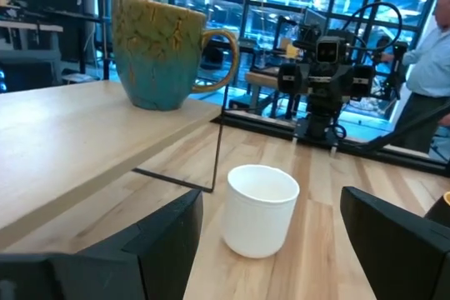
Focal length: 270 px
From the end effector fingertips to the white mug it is 18 centimeters.
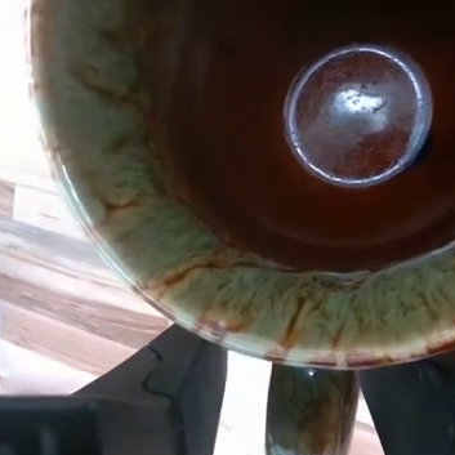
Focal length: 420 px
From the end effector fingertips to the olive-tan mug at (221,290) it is 5 centimeters.
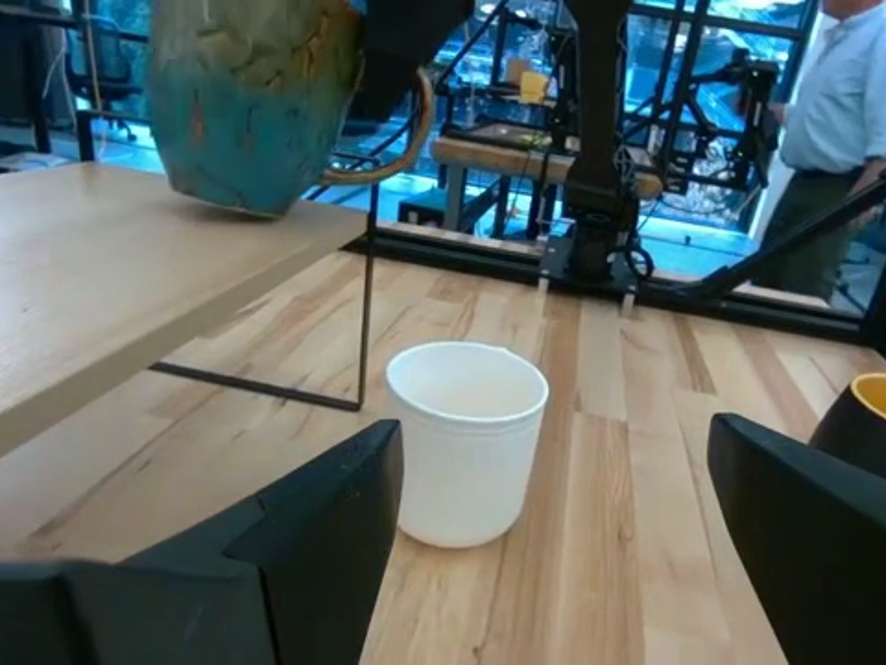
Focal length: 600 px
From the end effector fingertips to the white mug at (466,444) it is 18 centimeters.
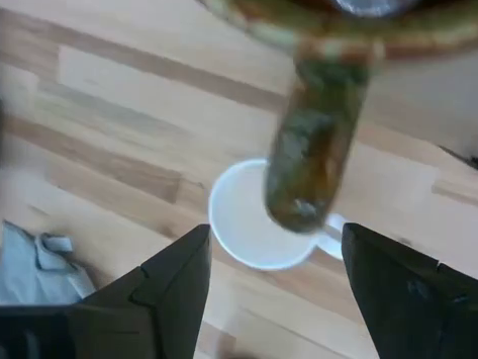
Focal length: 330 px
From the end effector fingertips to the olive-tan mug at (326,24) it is 7 centimeters.
